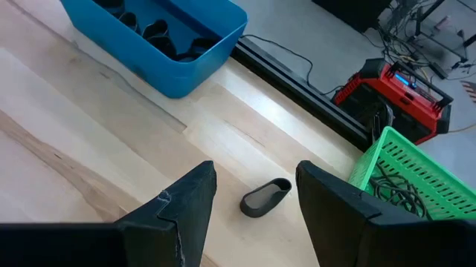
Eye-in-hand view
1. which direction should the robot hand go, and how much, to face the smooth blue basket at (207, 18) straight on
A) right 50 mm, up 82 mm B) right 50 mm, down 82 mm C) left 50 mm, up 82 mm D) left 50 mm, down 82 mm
C) left 50 mm, up 82 mm
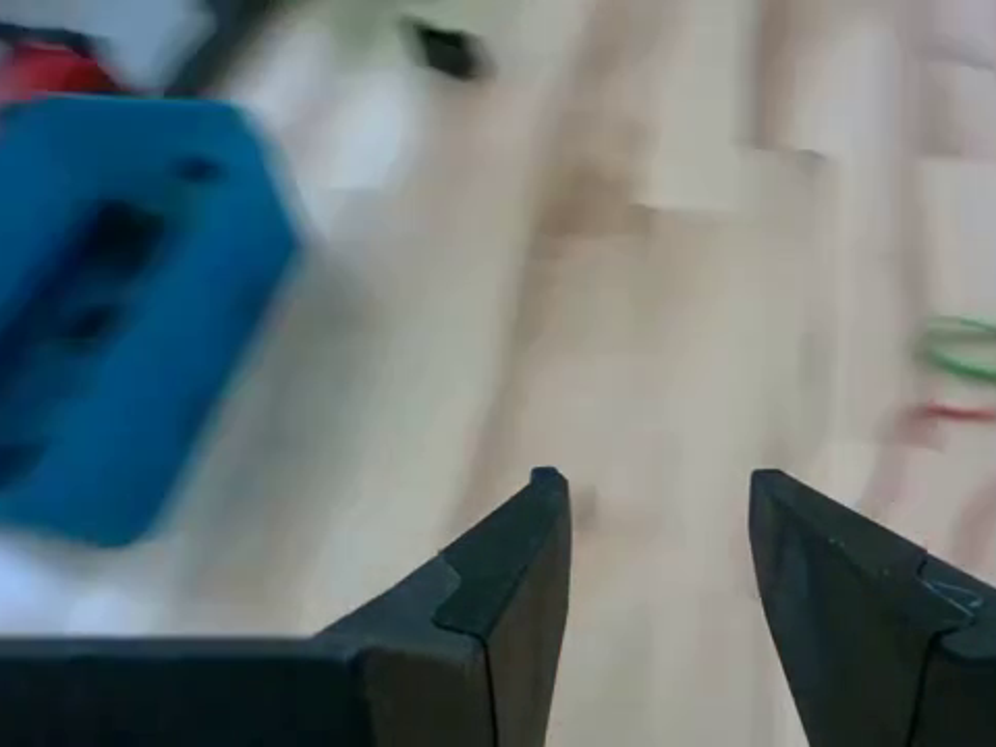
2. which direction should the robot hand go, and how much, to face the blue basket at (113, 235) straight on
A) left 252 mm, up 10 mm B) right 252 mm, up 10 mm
A) left 252 mm, up 10 mm
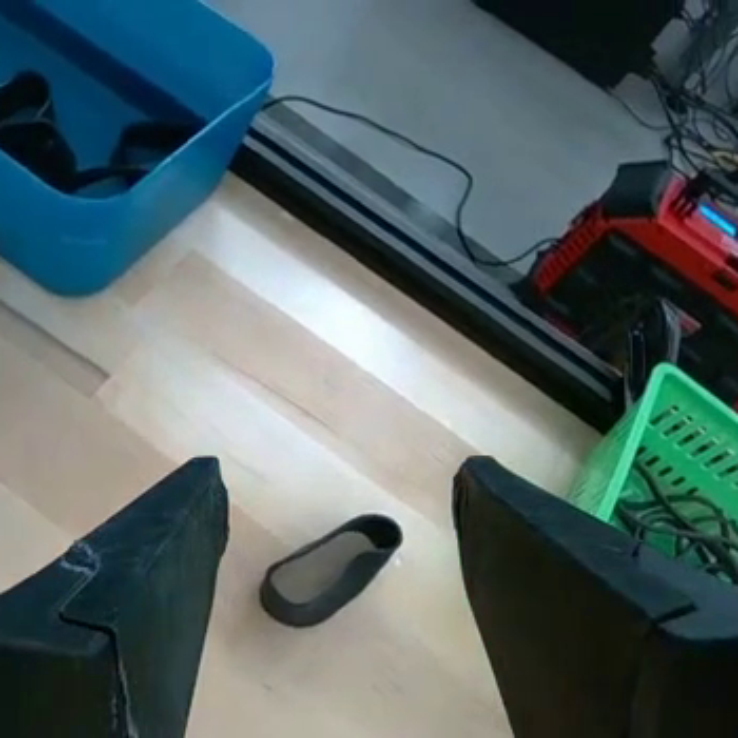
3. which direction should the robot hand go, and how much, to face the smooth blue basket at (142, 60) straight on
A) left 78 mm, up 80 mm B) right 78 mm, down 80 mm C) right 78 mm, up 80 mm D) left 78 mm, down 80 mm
A) left 78 mm, up 80 mm
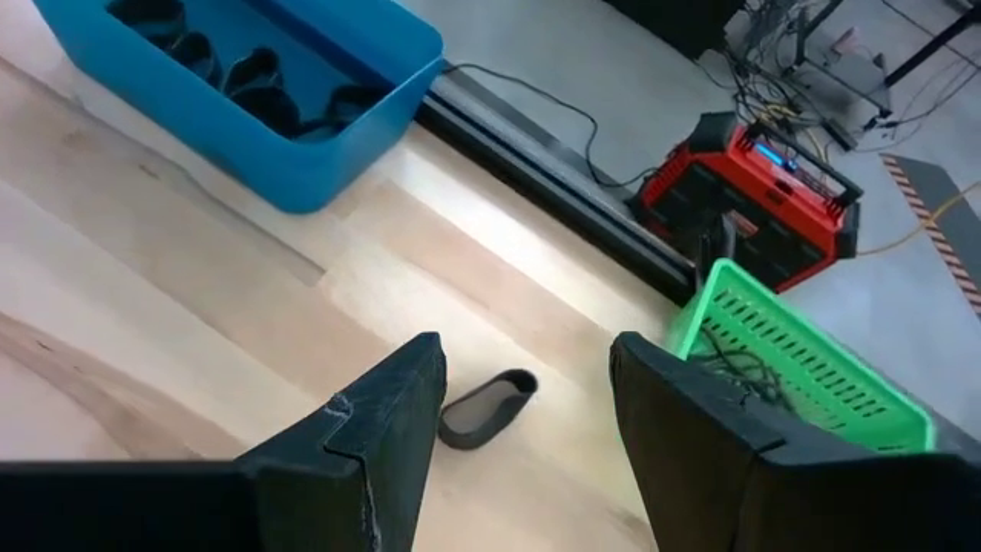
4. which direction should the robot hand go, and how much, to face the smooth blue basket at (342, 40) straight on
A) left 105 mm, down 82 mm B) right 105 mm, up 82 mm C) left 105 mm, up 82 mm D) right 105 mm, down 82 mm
C) left 105 mm, up 82 mm
